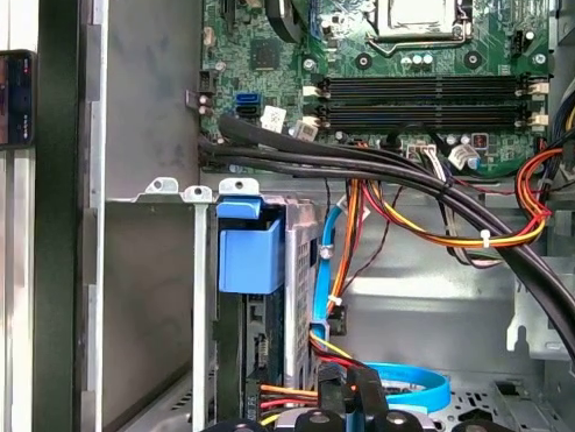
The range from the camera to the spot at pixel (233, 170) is 33.7 cm.
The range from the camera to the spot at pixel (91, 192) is 19.7 cm.
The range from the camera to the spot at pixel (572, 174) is 29.0 cm.
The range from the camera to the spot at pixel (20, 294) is 40.3 cm.
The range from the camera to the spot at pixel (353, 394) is 14.4 cm.
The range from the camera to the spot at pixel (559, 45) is 30.2 cm.
